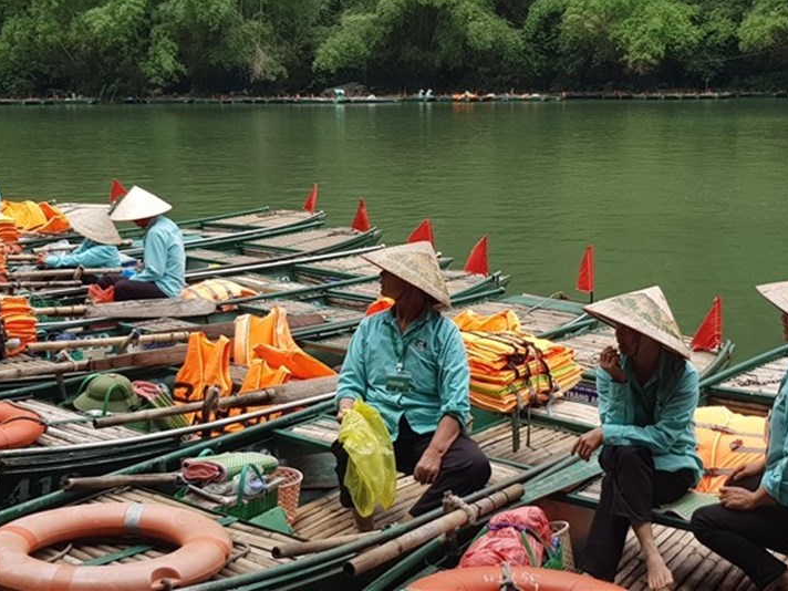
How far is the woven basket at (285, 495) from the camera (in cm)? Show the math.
Endpoints: (296, 468), (288, 523)
True span ≈ 27.1 cm
Span in pixels = √((296 - 288)² + (523 - 468)²) = 56 px
Focal length ≈ 1060 px
Depth = focal length · true span / span in pixels = 1060 · 27.1 / 56 = 513.0 cm
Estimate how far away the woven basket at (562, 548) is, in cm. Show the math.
Endpoints: (565, 520), (560, 569)
True span ≈ 20.6 cm
Span in pixels = √((565 - 560)² + (569 - 520)²) = 49 px
Depth = focal length · true span / span in pixels = 1060 · 20.6 / 49 = 445.6 cm
